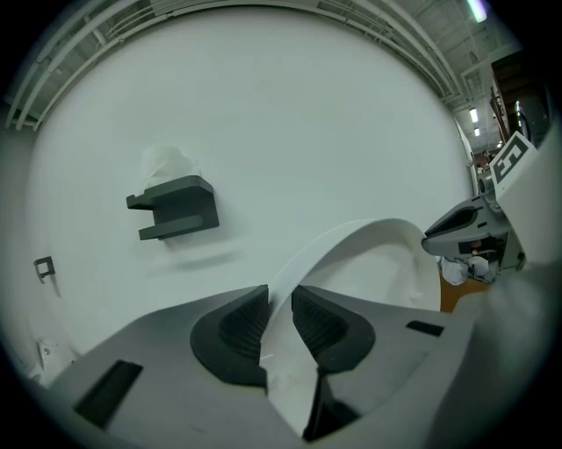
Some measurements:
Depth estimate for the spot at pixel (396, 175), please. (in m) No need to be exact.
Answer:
around 0.39 meters
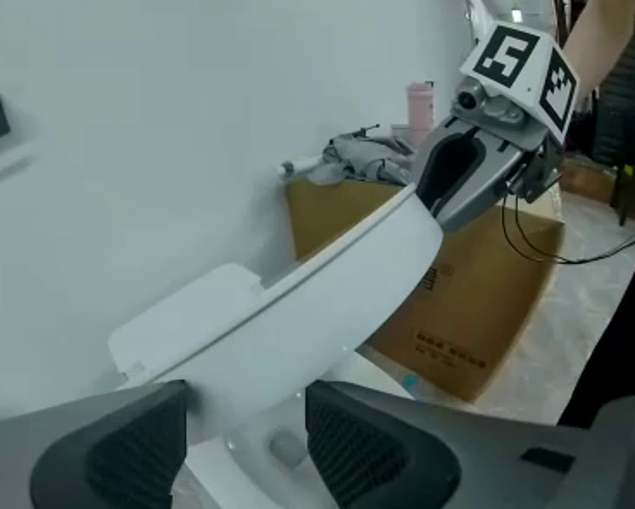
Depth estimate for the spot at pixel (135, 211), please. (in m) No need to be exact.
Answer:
around 0.56 meters
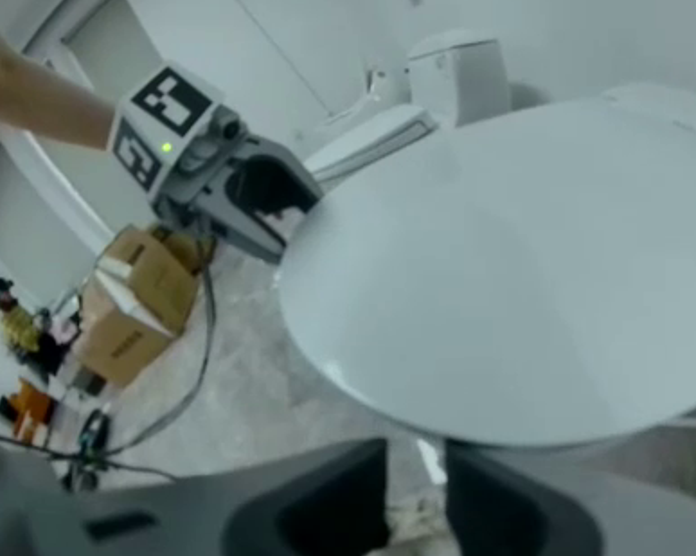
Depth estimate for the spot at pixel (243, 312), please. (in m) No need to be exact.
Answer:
around 1.46 meters
